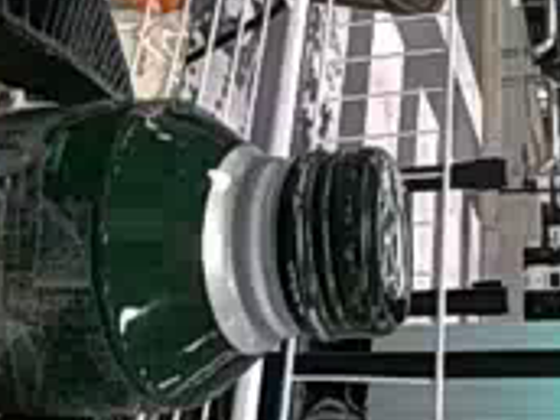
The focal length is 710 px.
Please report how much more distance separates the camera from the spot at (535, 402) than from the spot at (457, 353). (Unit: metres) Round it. 0.6 metres.
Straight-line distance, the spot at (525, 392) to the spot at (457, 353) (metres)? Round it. 0.8 metres.
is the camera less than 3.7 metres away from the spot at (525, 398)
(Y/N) Y.
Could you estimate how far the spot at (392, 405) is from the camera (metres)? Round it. 2.0 metres.
